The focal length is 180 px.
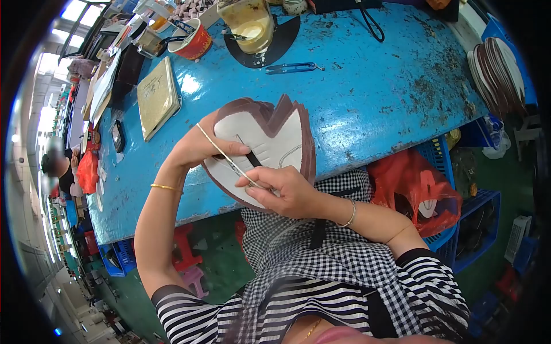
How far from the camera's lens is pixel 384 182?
16.61 inches

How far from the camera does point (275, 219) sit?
0.46m

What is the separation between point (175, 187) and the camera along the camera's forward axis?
0.25m

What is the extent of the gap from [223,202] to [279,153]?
18.4 cm

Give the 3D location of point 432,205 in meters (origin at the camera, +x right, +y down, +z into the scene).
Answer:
(0.583, 0.112, 0.464)

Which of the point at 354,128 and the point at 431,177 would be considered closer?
the point at 354,128

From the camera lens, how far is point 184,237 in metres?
1.25

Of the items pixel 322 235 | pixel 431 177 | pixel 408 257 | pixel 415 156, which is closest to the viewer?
pixel 408 257

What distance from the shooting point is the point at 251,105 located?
0.23 meters

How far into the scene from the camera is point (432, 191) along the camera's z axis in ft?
1.47

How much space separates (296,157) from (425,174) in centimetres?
54.2

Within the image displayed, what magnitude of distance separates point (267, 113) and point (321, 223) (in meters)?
0.25

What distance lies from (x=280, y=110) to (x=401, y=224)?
31.0cm

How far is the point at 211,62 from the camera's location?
1.227 ft

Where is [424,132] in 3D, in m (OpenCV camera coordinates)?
(0.307, -0.090, 0.263)

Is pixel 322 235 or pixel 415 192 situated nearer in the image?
pixel 322 235

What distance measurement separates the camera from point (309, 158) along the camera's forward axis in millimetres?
310

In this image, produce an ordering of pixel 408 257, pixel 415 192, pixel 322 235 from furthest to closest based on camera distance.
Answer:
1. pixel 415 192
2. pixel 322 235
3. pixel 408 257

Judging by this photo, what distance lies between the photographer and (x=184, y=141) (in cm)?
23.5

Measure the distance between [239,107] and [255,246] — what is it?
0.39 m

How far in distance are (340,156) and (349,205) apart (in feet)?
0.30

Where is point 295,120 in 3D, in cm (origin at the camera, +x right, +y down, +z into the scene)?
(2.7, -8.4, 25.7)

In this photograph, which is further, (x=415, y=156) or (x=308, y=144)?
(x=415, y=156)
